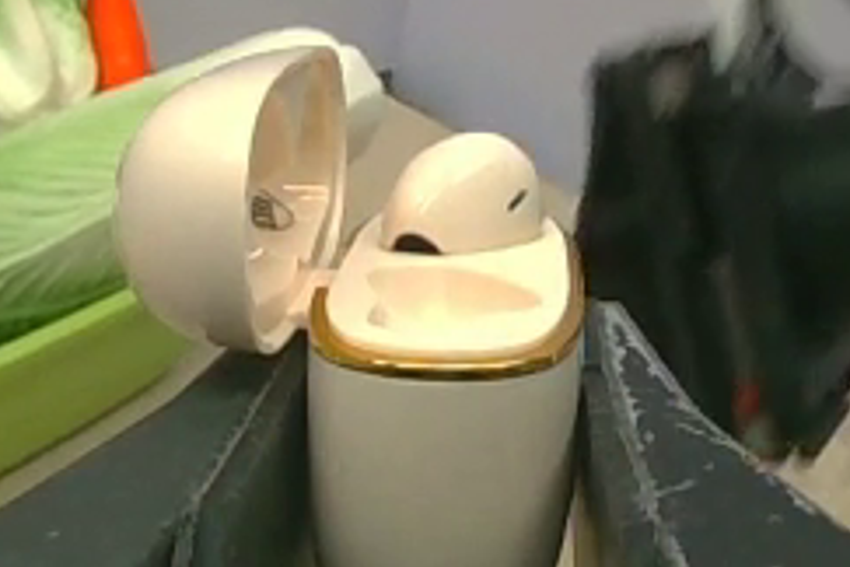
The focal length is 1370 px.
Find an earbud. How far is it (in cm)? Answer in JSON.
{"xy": [463, 194], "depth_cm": 13.2}
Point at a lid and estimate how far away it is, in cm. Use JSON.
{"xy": [232, 176], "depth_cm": 10.6}
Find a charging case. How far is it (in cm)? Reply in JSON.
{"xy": [442, 358], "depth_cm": 10.7}
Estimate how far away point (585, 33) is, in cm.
92.1
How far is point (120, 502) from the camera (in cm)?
8.9
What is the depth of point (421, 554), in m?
0.11
